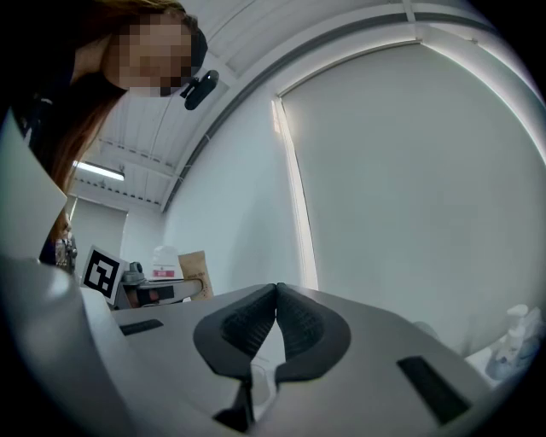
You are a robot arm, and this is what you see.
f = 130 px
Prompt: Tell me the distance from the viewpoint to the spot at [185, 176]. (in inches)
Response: I'd estimate 81.2 inches.

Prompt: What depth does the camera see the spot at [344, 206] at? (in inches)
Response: Somewhere near 18.1 inches.

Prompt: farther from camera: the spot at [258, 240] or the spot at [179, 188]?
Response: The spot at [179, 188] is further.

